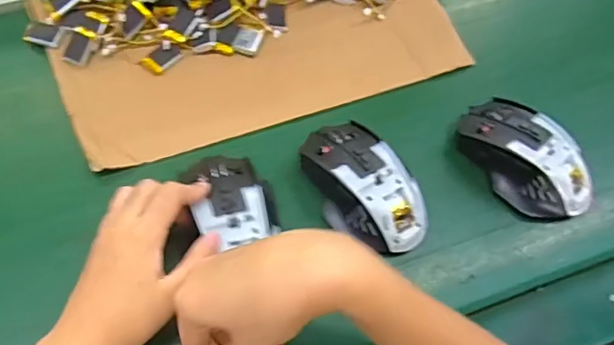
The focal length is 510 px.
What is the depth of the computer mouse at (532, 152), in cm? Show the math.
Opposite edges: (482, 103), (575, 217)
True size ≈ 11.9 cm
Size in pixels = √((575 − 482)² + (217 − 103)²) = 147 px
Distance from the camera = focal length × true size ÷ size in pixels = 510 × 11.9 ÷ 147 = 41.3 cm
